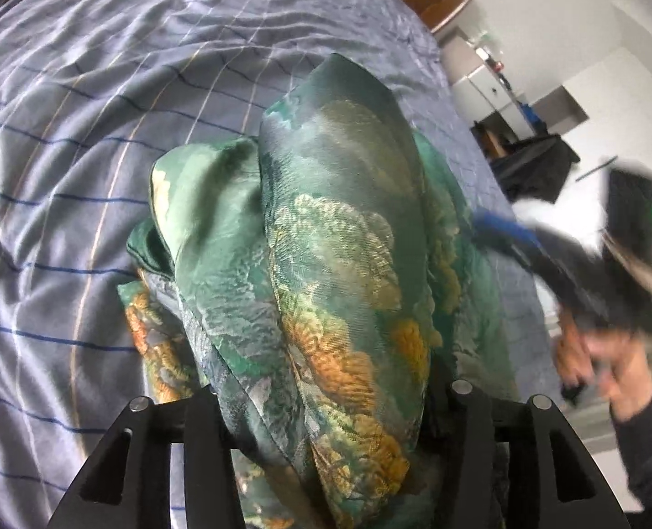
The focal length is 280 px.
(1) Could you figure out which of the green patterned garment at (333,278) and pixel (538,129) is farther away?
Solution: pixel (538,129)
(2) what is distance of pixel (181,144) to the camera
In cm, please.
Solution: 18.4 cm
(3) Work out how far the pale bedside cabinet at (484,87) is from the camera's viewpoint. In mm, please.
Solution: 1260 mm
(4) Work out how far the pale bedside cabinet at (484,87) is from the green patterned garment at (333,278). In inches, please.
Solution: 73.4 in
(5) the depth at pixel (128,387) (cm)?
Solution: 11.6 cm
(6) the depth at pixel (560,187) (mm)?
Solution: 1549 mm
